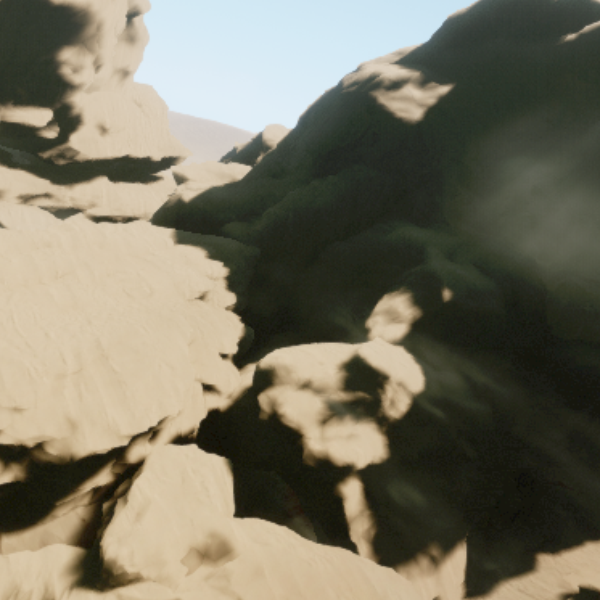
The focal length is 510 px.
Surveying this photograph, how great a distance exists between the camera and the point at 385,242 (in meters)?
40.1

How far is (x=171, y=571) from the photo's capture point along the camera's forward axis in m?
22.4

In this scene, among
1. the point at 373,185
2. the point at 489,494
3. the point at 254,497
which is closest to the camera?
the point at 489,494

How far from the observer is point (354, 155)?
4644cm

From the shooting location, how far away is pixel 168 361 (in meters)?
29.1

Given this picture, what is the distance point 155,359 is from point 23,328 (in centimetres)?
743

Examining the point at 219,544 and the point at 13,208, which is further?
the point at 13,208

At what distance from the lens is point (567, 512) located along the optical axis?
33.4 metres

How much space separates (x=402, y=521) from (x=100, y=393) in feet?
54.0

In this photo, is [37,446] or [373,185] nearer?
[37,446]

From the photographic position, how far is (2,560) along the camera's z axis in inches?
910

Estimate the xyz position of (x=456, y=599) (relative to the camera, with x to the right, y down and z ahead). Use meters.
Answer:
(7.67, 14.54, 25.85)

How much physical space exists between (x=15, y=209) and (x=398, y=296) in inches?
2584

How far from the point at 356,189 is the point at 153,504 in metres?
29.5

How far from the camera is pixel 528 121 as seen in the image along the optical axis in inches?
1674

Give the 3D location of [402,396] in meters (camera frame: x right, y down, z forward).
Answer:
(5.51, 5.05, 27.53)

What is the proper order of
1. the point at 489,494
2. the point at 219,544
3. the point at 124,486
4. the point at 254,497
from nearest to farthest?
the point at 219,544, the point at 124,486, the point at 489,494, the point at 254,497

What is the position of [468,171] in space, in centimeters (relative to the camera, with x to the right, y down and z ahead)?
(1408, -1079, 4178)

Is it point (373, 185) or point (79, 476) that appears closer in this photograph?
point (79, 476)

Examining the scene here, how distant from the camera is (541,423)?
3059cm

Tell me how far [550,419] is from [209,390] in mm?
20628

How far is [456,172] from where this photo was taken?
1660 inches

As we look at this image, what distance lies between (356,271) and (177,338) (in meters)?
15.4
